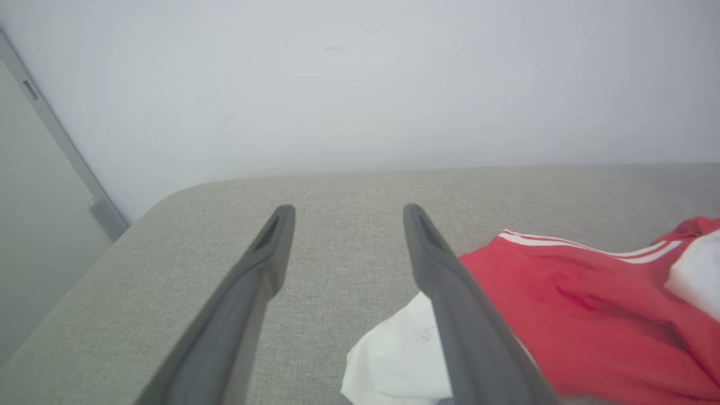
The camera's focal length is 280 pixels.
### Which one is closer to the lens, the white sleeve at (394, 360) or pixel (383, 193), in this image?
the white sleeve at (394, 360)

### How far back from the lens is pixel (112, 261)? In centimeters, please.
31.6 cm

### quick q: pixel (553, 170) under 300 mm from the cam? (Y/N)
N

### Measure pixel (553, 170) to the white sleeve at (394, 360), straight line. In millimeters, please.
367 mm

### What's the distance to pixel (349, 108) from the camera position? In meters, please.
0.538 m

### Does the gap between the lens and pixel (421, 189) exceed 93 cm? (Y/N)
N

